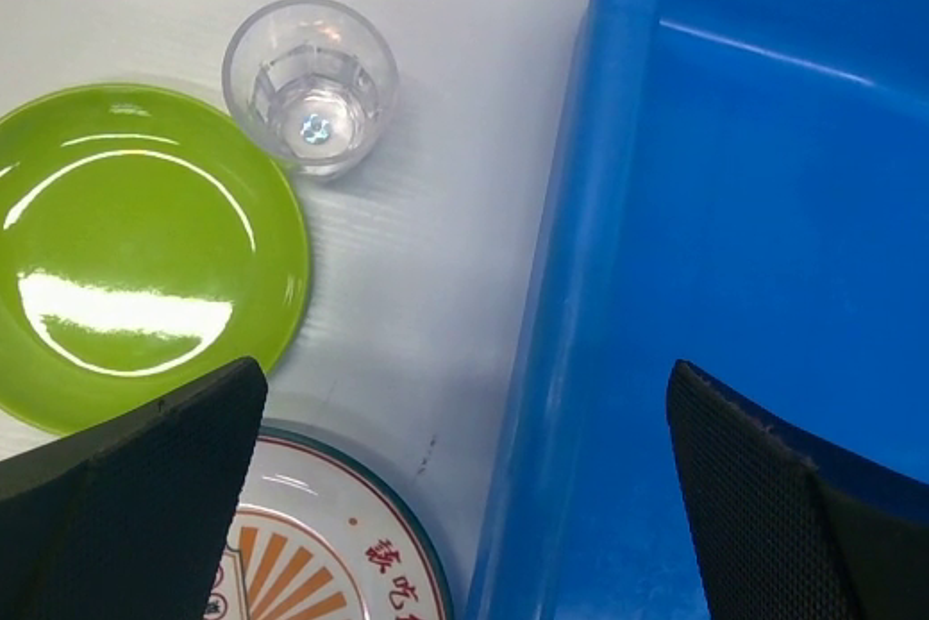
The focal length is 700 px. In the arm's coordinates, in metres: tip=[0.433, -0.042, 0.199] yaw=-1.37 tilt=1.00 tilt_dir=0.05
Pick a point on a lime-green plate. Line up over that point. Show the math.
Lime-green plate: at (115, 243)
Spot straight below the gripper: (389, 367)
Offset right in the image ≈ -0.121 m
Offset up in the image ≈ 0.052 m
Image right, in the arm's axes = (cos(yaw), sin(yaw)) = (cos(-1.37), sin(-1.37)) = (0.199, -0.980)
Image up, in the arm's axes = (-sin(yaw), cos(yaw)) = (0.980, 0.199)
Move = offset right × image right + offset up × image up = -0.121 × (0.199, -0.980) + 0.052 × (0.980, 0.199) = (0.027, 0.129) m
New position = tip + move = (0.433, -0.042) + (0.027, 0.129) = (0.460, 0.087) m
Length of the move = √(0.027² + 0.129²) = 0.132 m
Lined up before moving (within 0.02 m)? 0.132 ≥ 0.02, so no
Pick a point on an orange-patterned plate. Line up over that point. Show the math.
Orange-patterned plate: at (329, 619)
Spot straight below the gripper: (389, 367)
Offset right in the image ≈ -0.024 m
Offset up in the image ≈ -0.112 m
Image right, in the arm's axes = (cos(yaw), sin(yaw)) = (cos(-1.37), sin(-1.37)) = (0.199, -0.980)
Image up, in the arm's axes = (-sin(yaw), cos(yaw)) = (0.980, 0.199)
Move = offset right × image right + offset up × image up = -0.024 × (0.199, -0.980) + (-0.112) × (0.980, 0.199) = (-0.115, 0.001) m
New position = tip + move = (0.433, -0.042) + (-0.115, 0.001) = (0.318, -0.041) m
Length of the move = √((-0.115)² + 0.001²) = 0.115 m
Lined up before moving (within 0.02 m)? 0.115 ≥ 0.02, so no
